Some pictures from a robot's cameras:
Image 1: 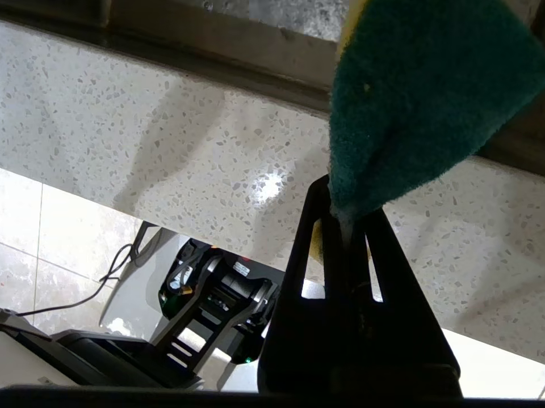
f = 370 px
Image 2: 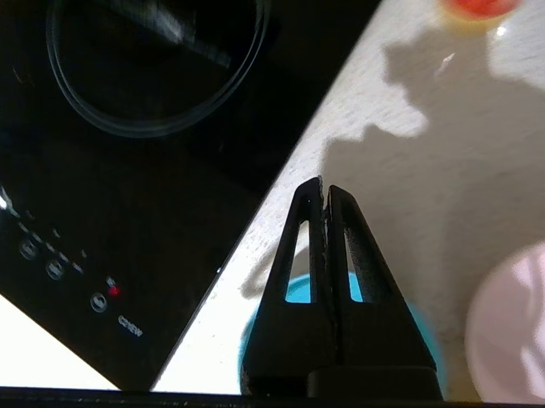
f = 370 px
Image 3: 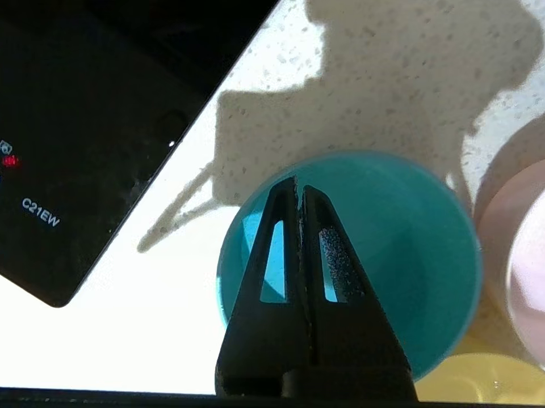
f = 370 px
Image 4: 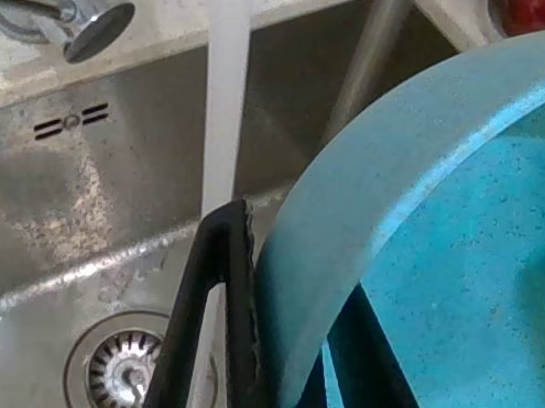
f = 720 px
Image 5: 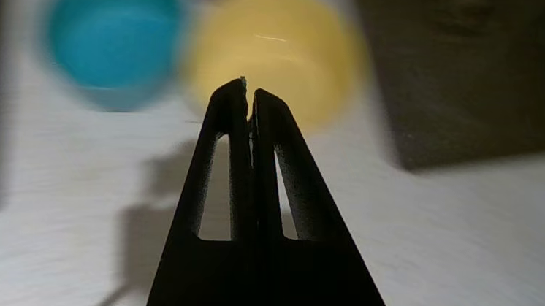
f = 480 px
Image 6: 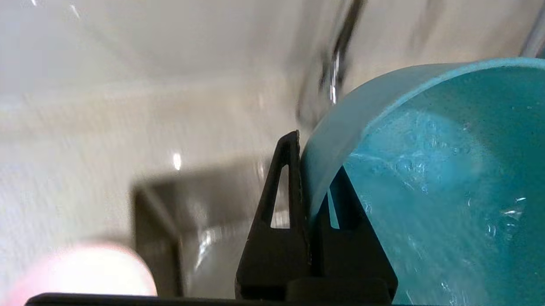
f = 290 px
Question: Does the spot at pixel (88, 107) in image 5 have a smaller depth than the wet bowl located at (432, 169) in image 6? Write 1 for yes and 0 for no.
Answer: 0

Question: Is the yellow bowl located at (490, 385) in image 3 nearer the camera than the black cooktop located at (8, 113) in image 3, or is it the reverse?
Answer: black cooktop

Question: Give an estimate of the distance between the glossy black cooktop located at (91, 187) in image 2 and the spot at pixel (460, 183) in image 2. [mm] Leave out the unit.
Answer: 289

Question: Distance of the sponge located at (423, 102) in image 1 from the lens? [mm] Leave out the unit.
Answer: 92

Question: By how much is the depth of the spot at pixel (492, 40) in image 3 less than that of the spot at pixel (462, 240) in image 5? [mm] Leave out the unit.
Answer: 144

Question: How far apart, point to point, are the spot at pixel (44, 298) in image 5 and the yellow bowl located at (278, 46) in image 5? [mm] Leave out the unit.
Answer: 265

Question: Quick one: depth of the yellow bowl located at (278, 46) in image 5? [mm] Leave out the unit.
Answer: 407

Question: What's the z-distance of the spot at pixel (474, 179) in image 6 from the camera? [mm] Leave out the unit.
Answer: 155

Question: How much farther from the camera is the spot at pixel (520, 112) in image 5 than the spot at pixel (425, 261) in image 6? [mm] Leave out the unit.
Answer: 248

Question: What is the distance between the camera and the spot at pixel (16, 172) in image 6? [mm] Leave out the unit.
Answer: 353

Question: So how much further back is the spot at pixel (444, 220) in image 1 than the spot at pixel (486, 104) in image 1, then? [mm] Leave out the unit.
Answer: 105

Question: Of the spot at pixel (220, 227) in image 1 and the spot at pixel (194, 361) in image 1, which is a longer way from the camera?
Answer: spot at pixel (194, 361) in image 1

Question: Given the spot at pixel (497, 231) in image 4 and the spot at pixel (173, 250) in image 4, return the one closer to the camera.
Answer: spot at pixel (497, 231) in image 4

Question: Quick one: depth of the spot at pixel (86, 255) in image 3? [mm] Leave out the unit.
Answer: 209

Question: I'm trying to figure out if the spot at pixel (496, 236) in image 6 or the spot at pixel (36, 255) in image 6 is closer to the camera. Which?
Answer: spot at pixel (496, 236) in image 6

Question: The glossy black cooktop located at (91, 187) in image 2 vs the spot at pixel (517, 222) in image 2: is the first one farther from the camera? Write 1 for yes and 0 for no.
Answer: 1

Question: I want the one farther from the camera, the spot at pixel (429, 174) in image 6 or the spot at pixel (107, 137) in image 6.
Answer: spot at pixel (107, 137) in image 6

